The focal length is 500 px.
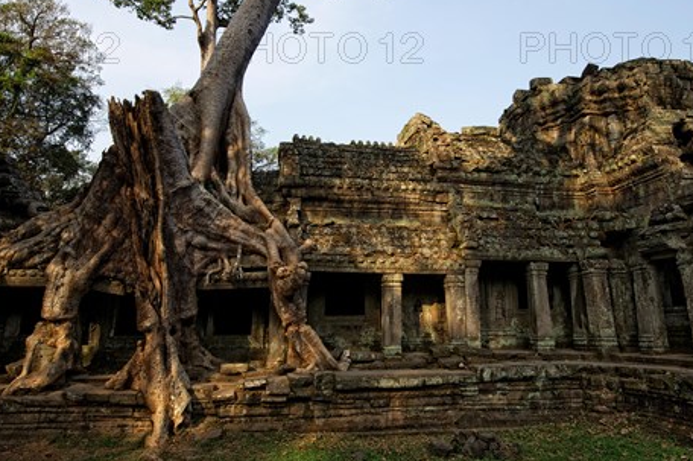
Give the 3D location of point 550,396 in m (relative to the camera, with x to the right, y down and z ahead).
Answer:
(3.44, 2.78, 8.37)

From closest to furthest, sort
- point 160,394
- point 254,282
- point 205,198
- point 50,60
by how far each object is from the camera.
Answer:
point 160,394
point 205,198
point 254,282
point 50,60

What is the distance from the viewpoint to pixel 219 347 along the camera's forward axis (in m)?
12.2

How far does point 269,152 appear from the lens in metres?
34.2

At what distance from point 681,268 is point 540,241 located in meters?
2.92

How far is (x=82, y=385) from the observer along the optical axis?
25.2ft

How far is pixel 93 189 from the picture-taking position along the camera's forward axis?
26.5 feet

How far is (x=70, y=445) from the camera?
660cm

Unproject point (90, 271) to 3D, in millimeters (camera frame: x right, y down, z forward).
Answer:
(-3951, 625, 7884)

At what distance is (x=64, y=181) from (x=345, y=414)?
21867 millimetres

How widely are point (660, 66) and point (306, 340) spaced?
14.9 metres

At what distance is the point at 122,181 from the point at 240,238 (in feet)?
6.59

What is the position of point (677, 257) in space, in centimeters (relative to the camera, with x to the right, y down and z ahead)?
(696, 57, 1026)

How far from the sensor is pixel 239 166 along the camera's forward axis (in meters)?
11.0

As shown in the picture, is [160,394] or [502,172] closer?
[160,394]

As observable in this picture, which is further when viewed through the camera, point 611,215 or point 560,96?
point 560,96

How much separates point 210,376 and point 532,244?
7843mm

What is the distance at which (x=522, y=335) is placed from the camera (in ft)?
42.9

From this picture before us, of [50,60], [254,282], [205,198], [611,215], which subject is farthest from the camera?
[50,60]

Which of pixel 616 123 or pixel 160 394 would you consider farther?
pixel 616 123

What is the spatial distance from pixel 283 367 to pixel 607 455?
4.70m

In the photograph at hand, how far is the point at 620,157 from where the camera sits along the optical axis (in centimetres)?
1343

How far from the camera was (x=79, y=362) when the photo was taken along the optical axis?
8.52 meters
